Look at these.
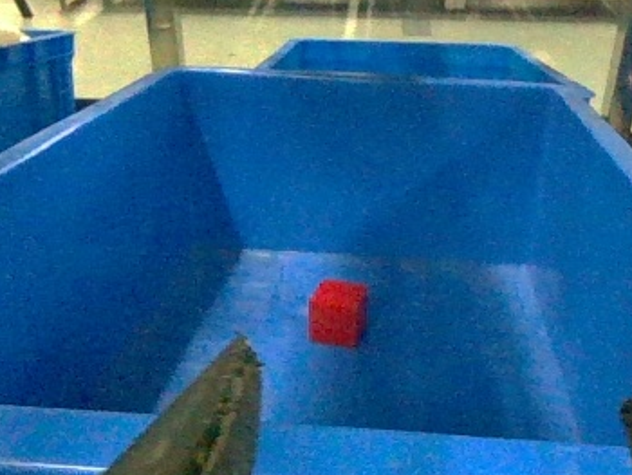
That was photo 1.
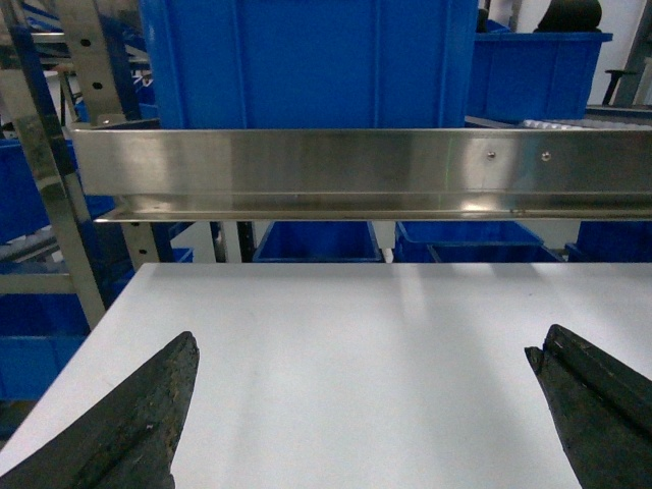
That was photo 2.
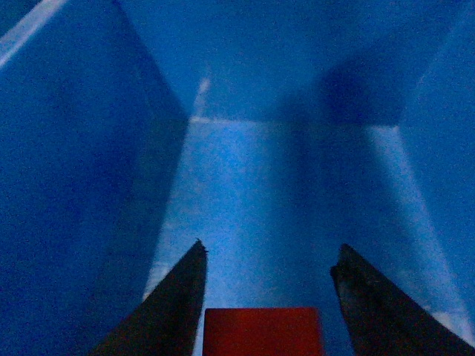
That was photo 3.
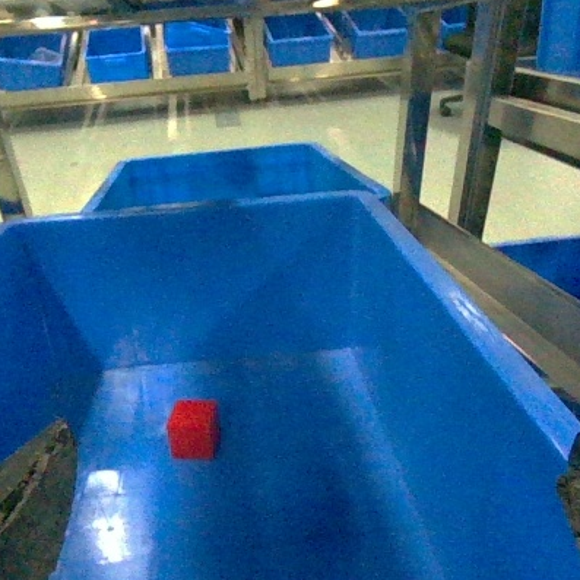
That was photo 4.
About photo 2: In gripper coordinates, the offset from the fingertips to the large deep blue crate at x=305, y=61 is 0.04 m to the left, 0.03 m up and 0.37 m forward.
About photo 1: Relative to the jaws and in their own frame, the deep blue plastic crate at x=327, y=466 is 0.02 m to the left, 0.07 m down and 0.04 m forward.
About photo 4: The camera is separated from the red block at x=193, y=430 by 0.47 m.
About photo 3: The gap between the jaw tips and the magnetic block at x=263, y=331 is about 0.03 m.
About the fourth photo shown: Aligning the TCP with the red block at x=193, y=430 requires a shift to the left.
